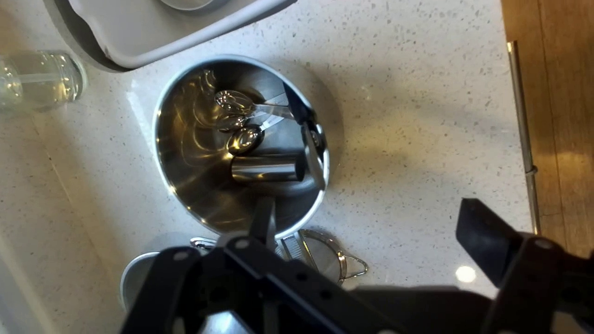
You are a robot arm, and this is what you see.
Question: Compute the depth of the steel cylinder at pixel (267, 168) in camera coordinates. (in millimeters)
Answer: 371 millimeters

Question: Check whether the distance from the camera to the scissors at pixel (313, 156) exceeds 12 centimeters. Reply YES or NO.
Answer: YES

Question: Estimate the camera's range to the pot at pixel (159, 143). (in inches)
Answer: 12.4 inches

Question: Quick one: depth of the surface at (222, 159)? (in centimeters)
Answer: 39.1 centimeters

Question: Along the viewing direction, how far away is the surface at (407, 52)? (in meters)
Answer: 0.319 meters

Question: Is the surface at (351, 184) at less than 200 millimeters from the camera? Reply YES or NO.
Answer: NO

